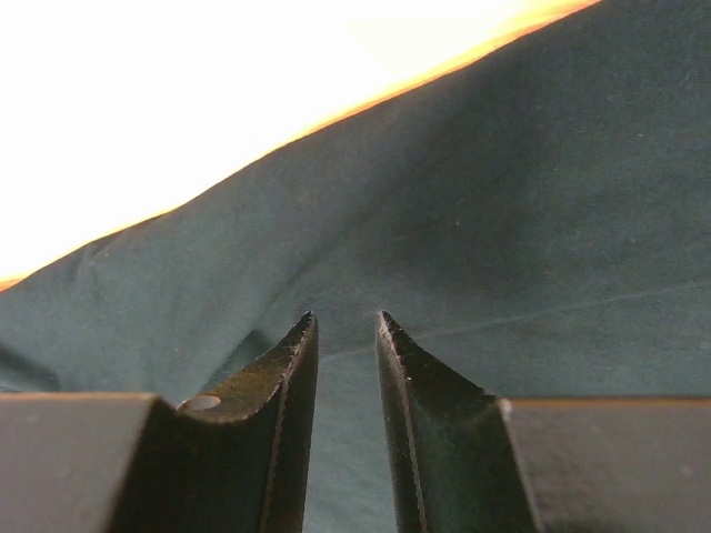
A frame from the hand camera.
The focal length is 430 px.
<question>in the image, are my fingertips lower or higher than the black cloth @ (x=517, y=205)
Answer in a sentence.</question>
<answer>In the image, the fingertips appear lower than the black cloth @ (x=517, y=205).</answer>
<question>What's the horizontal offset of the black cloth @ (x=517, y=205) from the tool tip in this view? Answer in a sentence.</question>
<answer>The sideways correction needed to align the end effector with the black cloth is 2.2 in right.</answer>
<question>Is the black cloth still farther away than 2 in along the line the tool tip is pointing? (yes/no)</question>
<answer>no</answer>
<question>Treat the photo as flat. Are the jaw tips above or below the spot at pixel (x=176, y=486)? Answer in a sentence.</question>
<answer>The jaw tips appear above the spot at pixel (x=176, y=486) in the photo.</answer>
